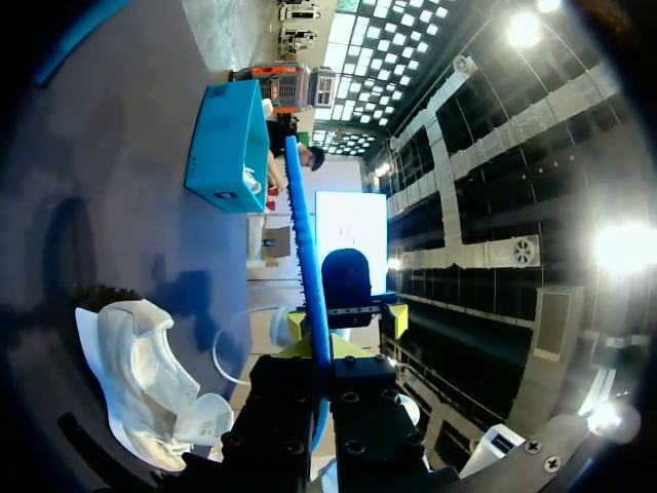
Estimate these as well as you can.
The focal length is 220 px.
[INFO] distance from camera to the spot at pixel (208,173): 39.2 centimetres
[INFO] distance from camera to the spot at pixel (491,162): 303.3 centimetres
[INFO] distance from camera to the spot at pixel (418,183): 525.8 centimetres
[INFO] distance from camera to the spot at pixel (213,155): 39.2 centimetres
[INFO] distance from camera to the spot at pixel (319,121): 603.9 centimetres
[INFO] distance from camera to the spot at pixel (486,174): 321.3 centimetres
